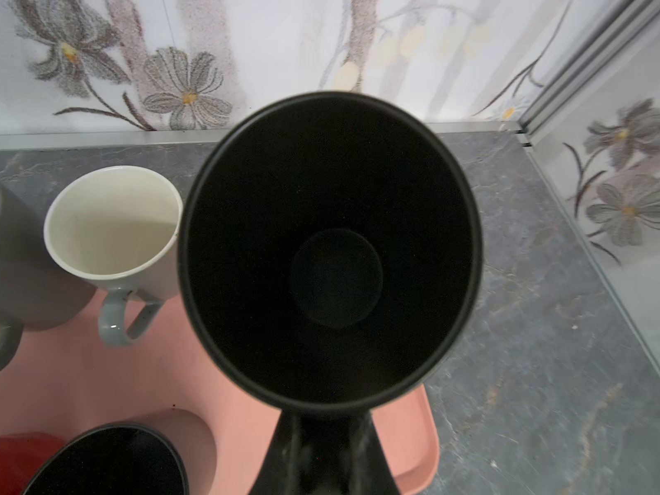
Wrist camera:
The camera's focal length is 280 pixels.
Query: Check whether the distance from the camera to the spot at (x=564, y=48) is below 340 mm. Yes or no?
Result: no
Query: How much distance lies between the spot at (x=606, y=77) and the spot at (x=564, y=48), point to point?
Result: Looks like 78 mm.
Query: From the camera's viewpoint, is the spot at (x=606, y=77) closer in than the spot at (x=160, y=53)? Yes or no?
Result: no
